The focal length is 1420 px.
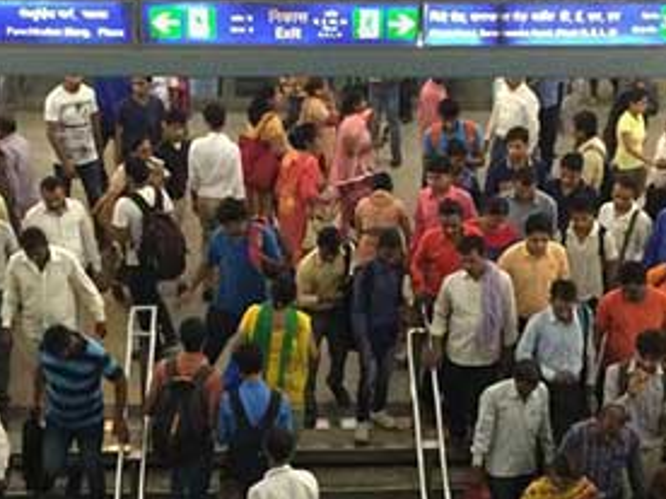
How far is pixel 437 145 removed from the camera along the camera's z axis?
9.88m

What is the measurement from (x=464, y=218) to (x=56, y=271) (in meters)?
2.39

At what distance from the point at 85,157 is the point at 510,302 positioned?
3862 mm

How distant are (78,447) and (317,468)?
143cm

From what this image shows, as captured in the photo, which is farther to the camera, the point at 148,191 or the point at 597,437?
the point at 148,191

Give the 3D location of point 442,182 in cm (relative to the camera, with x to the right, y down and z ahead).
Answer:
(66, -41, 857)

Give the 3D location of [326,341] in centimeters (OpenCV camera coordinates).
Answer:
(-4, 55, 864)

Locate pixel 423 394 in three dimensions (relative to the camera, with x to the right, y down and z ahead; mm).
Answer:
(547, 872, 8648)

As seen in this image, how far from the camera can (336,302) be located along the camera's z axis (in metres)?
8.23

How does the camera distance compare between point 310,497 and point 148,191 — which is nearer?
point 310,497

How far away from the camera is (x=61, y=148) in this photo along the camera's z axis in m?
10.2

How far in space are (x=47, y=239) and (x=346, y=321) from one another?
1803mm

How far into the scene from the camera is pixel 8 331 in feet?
26.9

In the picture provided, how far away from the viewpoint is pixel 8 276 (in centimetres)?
775

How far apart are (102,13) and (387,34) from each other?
1519 mm

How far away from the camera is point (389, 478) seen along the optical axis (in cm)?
838

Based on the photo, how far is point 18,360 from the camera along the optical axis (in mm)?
9246

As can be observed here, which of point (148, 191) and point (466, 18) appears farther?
point (148, 191)

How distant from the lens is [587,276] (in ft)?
27.5

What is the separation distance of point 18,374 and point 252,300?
1.73m

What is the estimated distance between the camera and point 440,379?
27.1 feet
